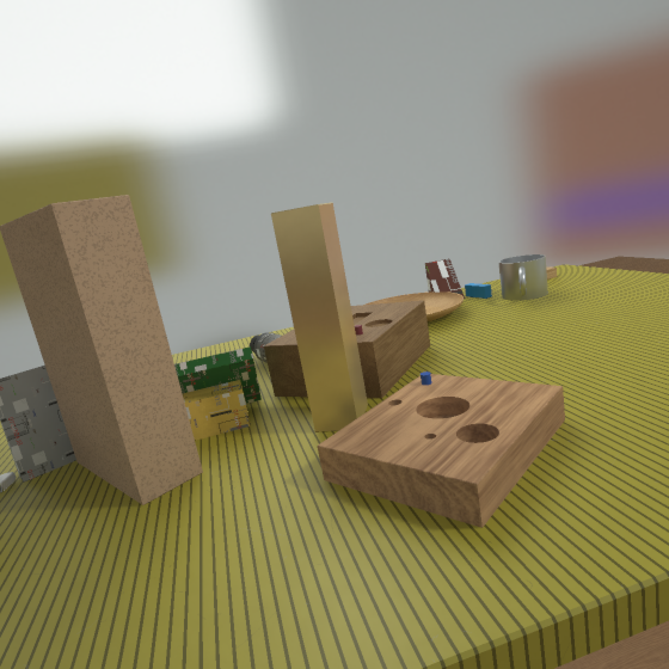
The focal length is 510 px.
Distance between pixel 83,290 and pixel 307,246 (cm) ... 18.2 cm
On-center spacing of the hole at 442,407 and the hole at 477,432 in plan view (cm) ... 5.7 cm
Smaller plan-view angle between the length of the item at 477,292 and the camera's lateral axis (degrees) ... 63°
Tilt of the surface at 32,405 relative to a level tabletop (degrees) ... 90°
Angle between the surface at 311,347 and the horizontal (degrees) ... 90°
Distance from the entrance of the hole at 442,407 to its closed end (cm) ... 1.8 cm
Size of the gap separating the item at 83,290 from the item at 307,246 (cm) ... 11.0 cm
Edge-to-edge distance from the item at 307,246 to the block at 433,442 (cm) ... 2.9 cm
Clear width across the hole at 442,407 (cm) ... 4.5 cm
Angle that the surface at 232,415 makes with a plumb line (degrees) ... 0°
